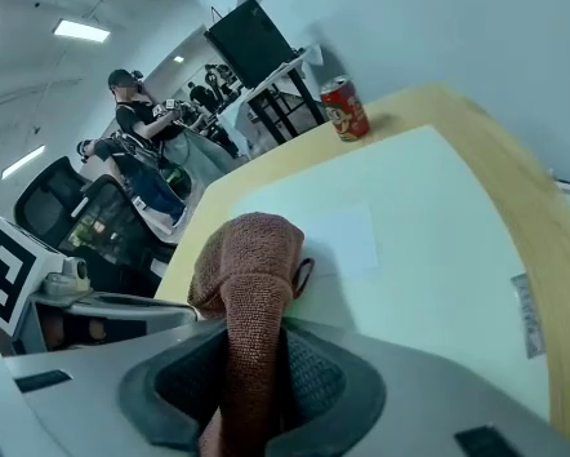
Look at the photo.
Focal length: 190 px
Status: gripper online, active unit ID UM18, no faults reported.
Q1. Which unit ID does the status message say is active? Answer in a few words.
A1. UM18

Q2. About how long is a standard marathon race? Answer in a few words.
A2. About 42.2 kilometres

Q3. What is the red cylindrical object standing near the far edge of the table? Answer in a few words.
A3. A drink can

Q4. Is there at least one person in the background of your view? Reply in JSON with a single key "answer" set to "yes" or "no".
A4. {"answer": "yes"}

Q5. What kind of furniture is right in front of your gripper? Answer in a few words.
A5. A table with a light wood edge

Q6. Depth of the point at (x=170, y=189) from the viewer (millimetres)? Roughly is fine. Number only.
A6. 1546

